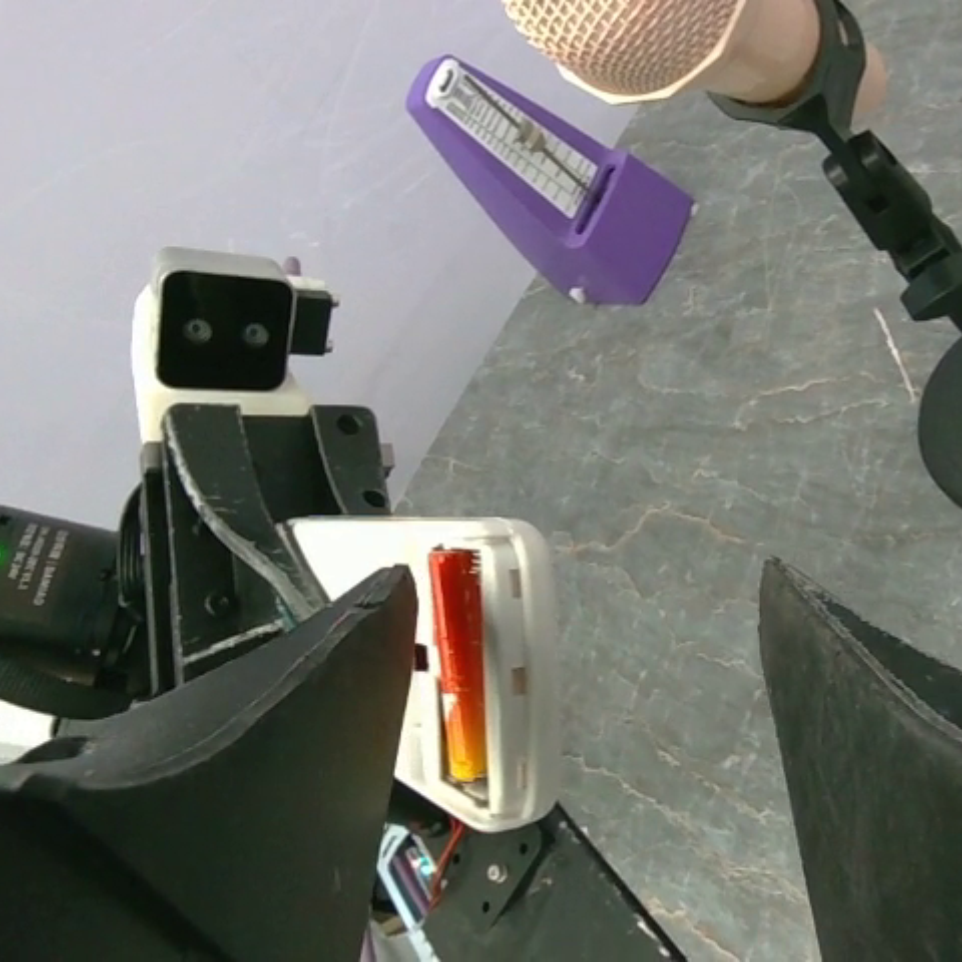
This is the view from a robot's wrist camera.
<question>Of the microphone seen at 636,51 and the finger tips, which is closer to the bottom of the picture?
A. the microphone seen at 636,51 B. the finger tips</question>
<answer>B</answer>
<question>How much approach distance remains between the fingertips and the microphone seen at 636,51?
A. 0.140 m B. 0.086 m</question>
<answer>B</answer>
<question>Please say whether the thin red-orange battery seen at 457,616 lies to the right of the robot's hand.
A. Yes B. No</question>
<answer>B</answer>
